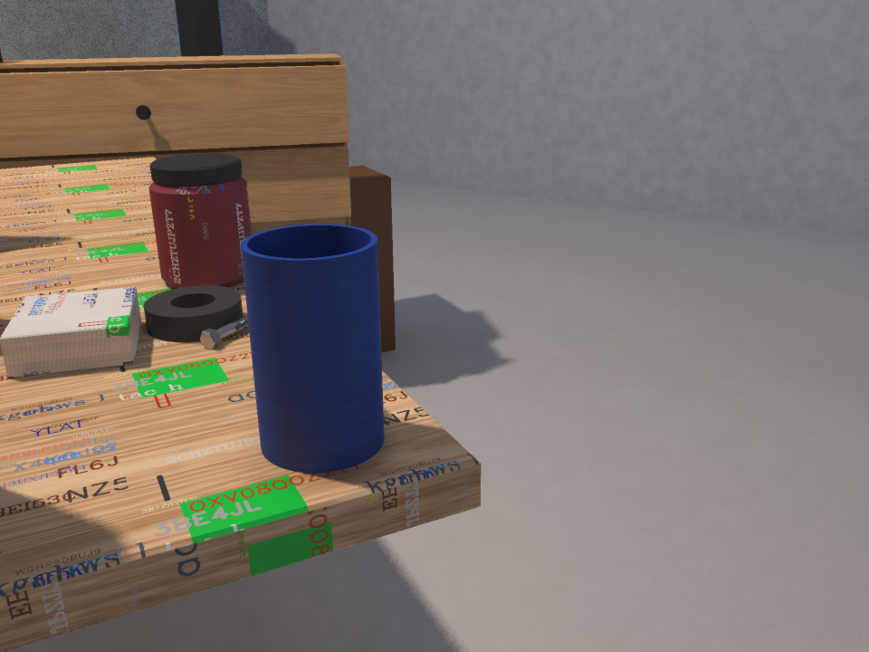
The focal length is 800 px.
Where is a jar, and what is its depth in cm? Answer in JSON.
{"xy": [200, 218], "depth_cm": 64.5}
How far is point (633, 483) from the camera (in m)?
1.65
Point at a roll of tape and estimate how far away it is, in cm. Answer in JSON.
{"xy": [191, 320], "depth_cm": 56.3}
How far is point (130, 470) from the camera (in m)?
0.41
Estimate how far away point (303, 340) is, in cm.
38.0
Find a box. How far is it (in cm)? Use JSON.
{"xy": [71, 332], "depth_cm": 51.4}
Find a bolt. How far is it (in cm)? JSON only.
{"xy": [218, 334], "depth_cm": 55.6}
